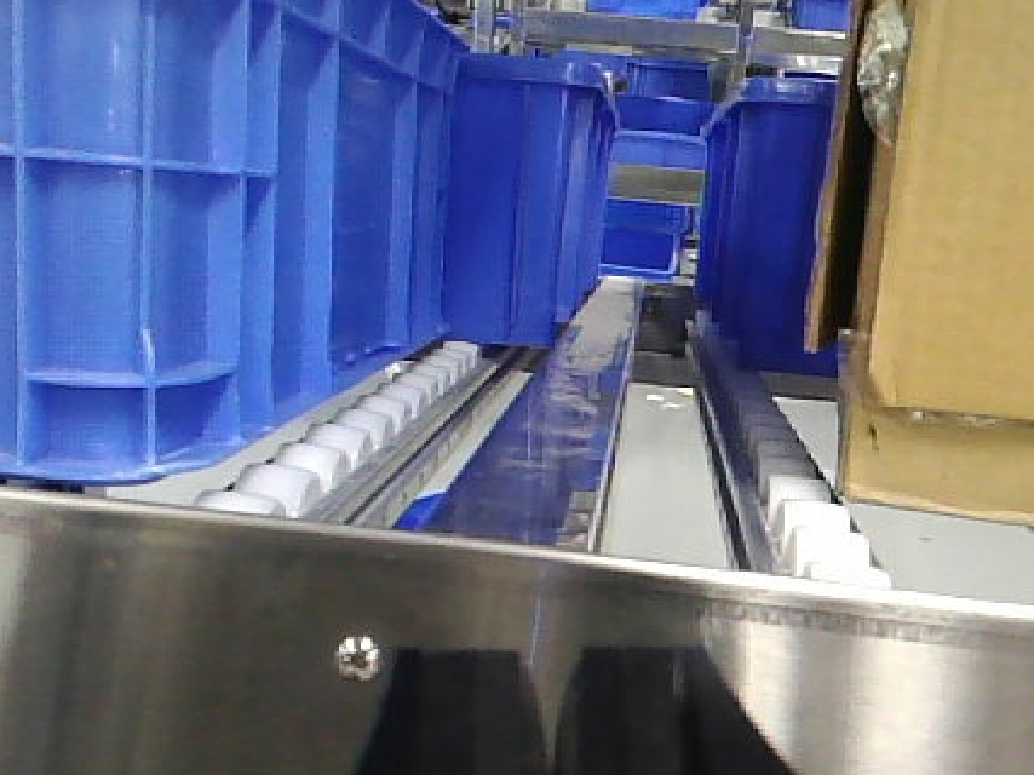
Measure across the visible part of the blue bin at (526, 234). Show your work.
Physical span ≈ 16.5 cm
Edge pixels: (520, 342), (538, 59)
Apparent span = √((538 − 520)² + (342 − 59)²) = 284 px
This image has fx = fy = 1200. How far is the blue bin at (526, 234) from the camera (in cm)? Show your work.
Depth = focal length × physical span ÷ apparent span = 1200 × 16.5 ÷ 284 = 69.7 cm
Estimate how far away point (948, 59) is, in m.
0.385
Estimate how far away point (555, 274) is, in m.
0.717
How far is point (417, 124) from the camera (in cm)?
59.4
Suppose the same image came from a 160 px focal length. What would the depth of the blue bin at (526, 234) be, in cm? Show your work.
Depth = focal length × physical span ÷ apparent span = 160 × 16.5 ÷ 284 = 9.3 cm
